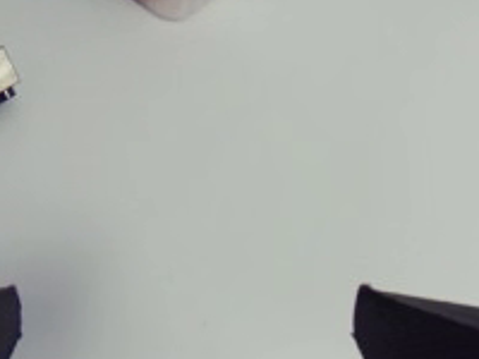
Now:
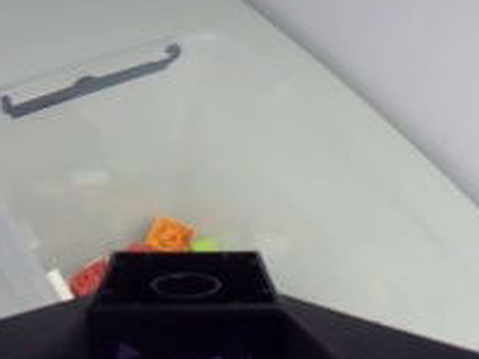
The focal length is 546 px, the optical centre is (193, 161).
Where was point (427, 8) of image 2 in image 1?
out of view
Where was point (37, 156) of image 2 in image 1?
out of view
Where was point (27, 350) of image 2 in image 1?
on the gripper
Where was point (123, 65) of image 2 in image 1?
out of view
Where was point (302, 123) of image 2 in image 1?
out of view
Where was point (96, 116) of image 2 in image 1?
out of view
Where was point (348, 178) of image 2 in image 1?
out of view
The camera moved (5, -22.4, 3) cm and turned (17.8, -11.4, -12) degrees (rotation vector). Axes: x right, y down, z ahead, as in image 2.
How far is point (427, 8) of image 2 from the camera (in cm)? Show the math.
Match in image 1: out of view, so can't triangulate
Depth ~ 52.2 cm
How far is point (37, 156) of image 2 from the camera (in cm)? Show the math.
Match in image 1: out of view, so can't triangulate
Depth ~ 31.7 cm
